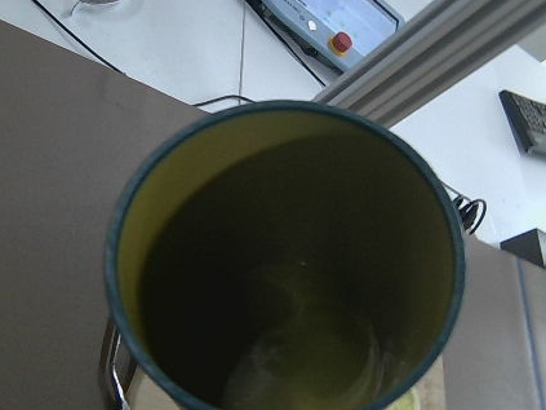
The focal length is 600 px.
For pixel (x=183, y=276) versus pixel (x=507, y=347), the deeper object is pixel (x=507, y=347).
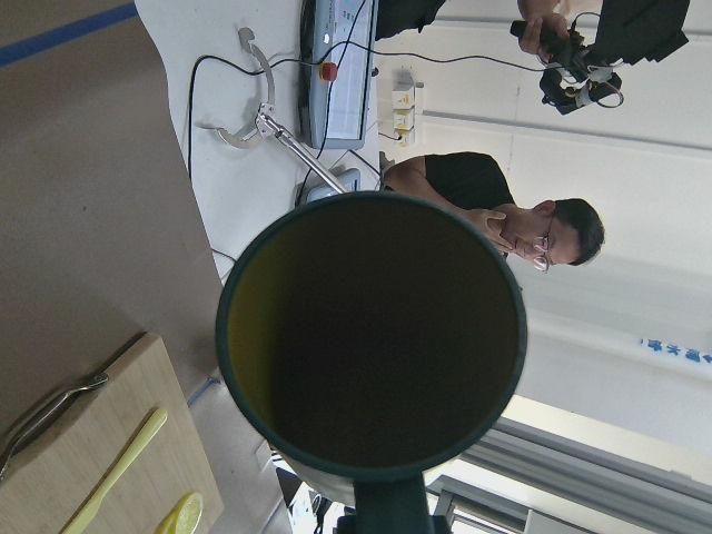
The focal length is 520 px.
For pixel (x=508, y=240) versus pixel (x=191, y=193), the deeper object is pixel (x=508, y=240).
